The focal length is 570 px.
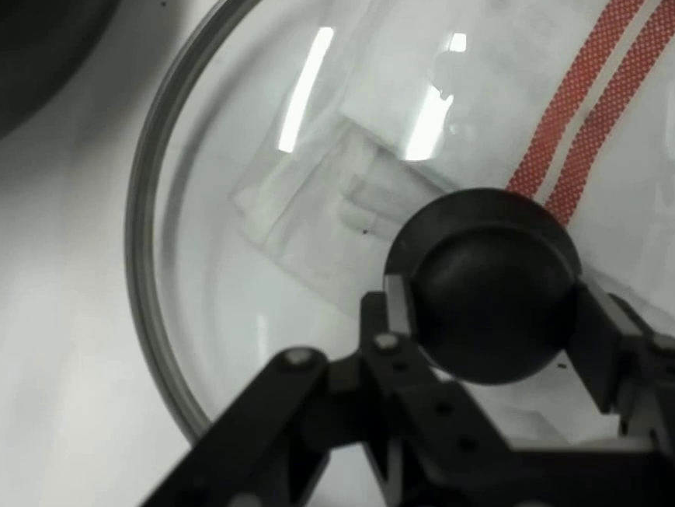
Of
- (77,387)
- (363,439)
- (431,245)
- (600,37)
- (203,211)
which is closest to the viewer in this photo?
(363,439)

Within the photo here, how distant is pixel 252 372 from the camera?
0.23 metres

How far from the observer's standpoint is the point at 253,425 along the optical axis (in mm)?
101

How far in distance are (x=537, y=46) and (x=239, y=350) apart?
0.16 m

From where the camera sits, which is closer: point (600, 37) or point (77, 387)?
point (600, 37)

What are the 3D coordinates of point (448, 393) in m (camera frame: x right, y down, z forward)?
(0.020, 0.025, 0.101)

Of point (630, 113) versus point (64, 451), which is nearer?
point (630, 113)

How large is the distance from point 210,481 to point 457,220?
9.5 centimetres

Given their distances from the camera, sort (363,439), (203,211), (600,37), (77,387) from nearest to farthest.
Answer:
(363,439), (600,37), (203,211), (77,387)

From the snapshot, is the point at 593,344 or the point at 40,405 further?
the point at 40,405

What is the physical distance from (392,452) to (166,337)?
0.436ft

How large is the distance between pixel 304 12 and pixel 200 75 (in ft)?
0.14

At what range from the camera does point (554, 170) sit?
189mm

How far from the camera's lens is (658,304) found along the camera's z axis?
19.8 cm

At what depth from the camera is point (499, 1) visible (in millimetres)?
183

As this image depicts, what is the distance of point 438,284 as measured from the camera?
0.15 meters

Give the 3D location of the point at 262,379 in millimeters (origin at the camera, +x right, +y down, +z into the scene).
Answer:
(-15, 25, 115)

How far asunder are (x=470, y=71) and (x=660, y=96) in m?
0.07

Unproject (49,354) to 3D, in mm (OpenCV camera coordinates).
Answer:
(-125, 44, 259)

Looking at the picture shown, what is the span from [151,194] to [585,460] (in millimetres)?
169

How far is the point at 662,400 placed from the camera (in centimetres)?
9.5

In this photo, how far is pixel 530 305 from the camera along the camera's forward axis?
0.15 m

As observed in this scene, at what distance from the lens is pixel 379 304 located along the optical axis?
0.15 metres
